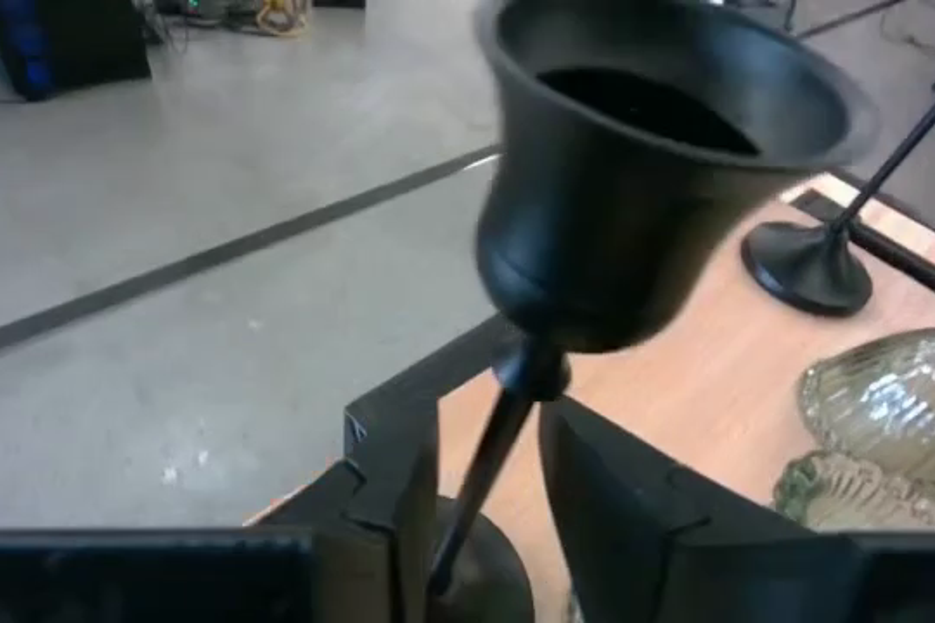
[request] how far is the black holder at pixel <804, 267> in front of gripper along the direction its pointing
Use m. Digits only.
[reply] 0.186
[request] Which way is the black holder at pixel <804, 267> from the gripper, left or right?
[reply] right
